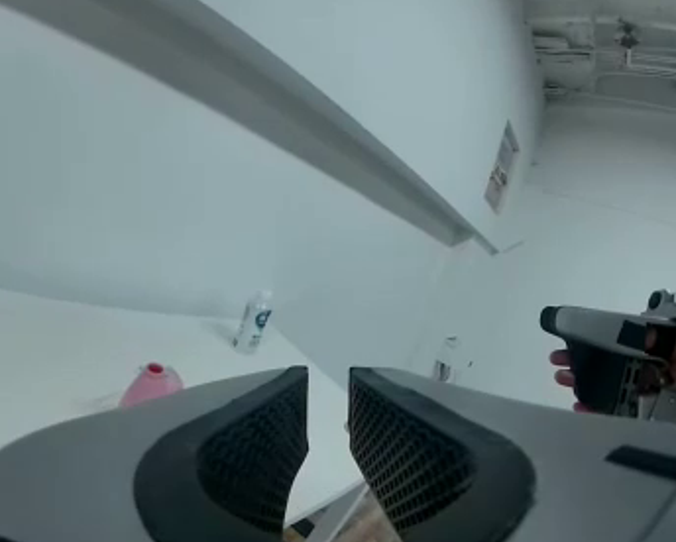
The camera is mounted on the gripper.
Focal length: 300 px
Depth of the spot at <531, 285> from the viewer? Approx. 2162 millimeters
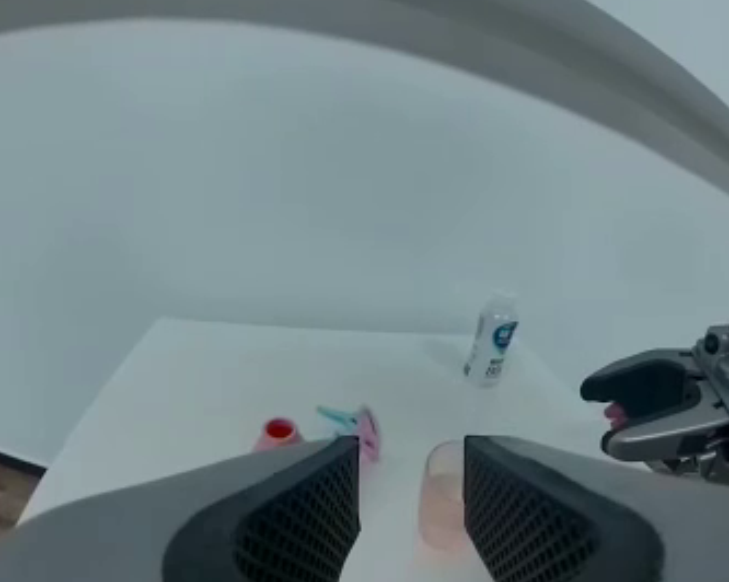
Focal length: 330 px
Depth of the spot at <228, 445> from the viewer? Approx. 387 millimeters
